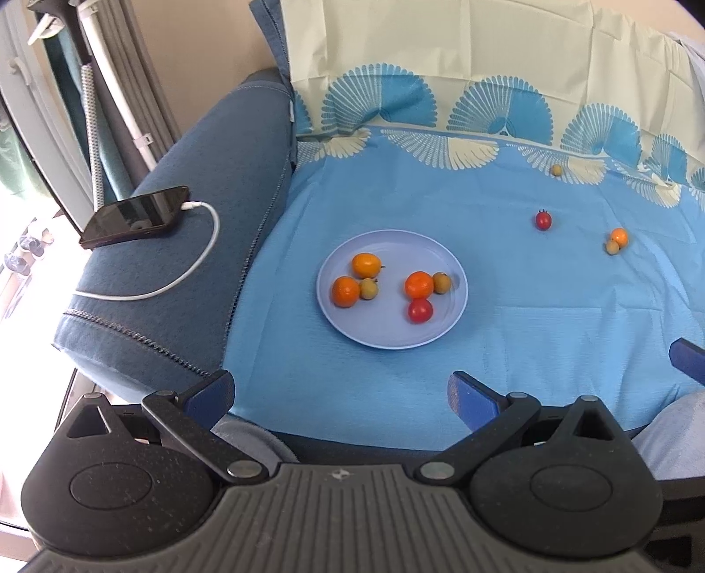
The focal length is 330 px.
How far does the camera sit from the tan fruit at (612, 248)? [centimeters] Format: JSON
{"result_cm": 41.2}
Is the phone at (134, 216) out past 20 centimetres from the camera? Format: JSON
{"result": true}
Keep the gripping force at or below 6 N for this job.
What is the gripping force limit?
The gripping force limit is 6 N.
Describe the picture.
A black gripper faces a blue and cream cloth holding a lavender plate of small red, orange and tan fruits, with more fruits scattered nearby and a phone charging on the armrest at left.
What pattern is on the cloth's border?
Fan or shell shapes
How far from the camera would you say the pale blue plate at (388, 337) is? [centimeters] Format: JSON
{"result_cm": 37.8}
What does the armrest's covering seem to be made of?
Blue denim-like fabric
